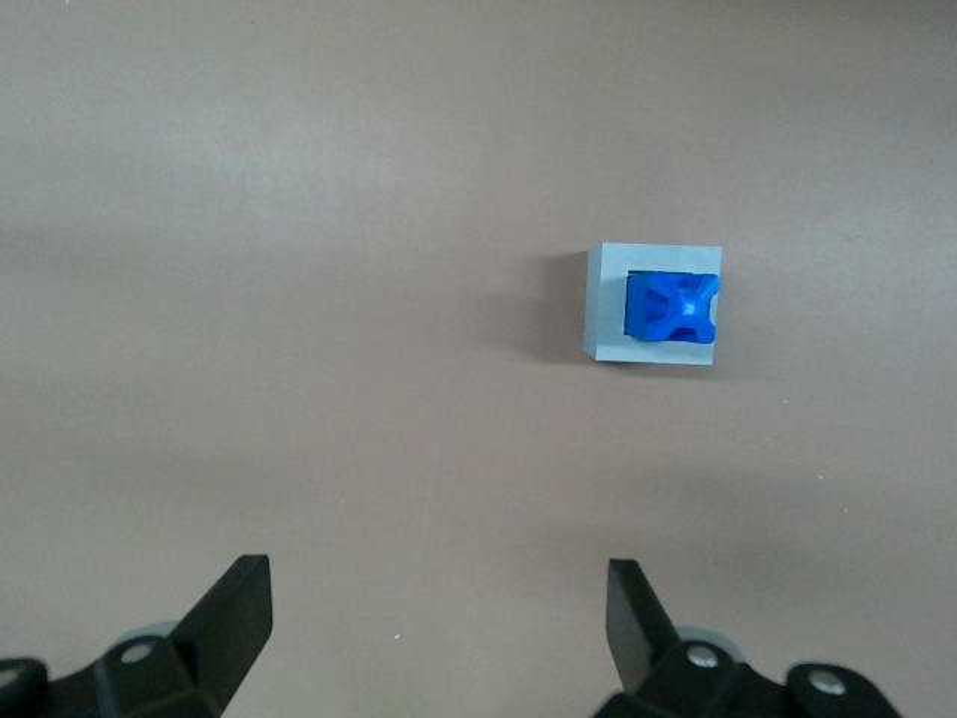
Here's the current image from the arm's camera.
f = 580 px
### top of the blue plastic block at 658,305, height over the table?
5.9 inches

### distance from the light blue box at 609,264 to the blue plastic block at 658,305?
2.8 inches

